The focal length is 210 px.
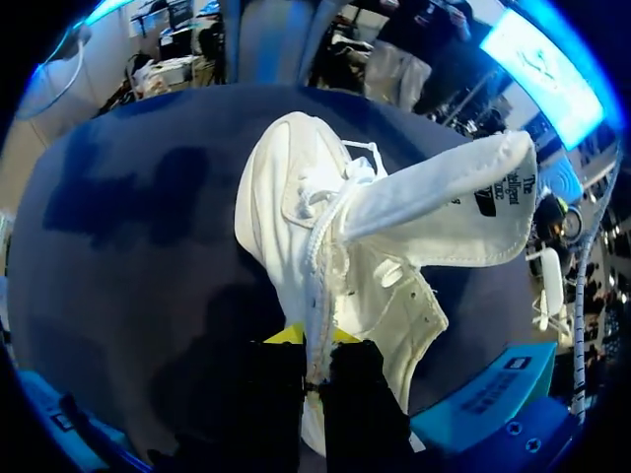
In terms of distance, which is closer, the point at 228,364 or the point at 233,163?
the point at 228,364

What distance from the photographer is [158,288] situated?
0.632 feet

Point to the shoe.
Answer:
(316, 226)

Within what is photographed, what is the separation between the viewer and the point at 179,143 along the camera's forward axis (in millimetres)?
259

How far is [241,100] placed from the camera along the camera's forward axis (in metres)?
0.317

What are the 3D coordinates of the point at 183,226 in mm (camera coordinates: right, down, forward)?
(-162, -19, 224)

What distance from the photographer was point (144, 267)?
19.5 centimetres

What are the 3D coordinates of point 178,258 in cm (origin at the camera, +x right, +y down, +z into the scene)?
(-16.0, 2.0, 21.1)

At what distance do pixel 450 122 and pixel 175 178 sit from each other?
268.5 cm

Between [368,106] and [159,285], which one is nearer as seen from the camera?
[159,285]

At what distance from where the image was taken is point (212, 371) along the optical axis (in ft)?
0.587

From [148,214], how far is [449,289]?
46.4 centimetres

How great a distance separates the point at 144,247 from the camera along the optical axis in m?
0.201

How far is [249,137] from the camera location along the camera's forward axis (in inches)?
11.39

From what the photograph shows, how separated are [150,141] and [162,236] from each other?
0.197 meters

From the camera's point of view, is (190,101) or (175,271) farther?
(190,101)

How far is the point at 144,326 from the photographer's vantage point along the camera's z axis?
0.564ft

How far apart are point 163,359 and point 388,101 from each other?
1.897m
